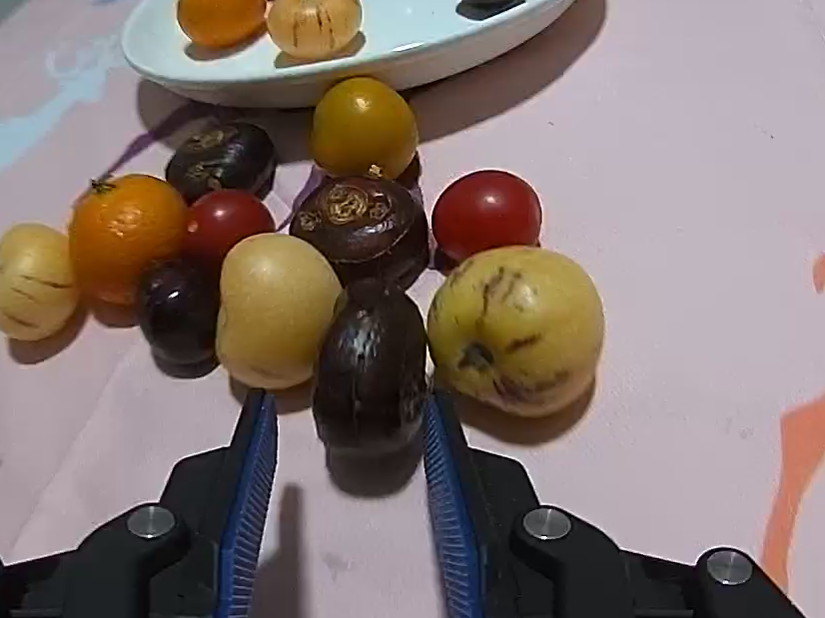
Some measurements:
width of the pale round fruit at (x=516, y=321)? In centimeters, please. Roughly 4cm.
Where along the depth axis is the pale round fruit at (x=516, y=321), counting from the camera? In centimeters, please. Its depth is about 12cm.
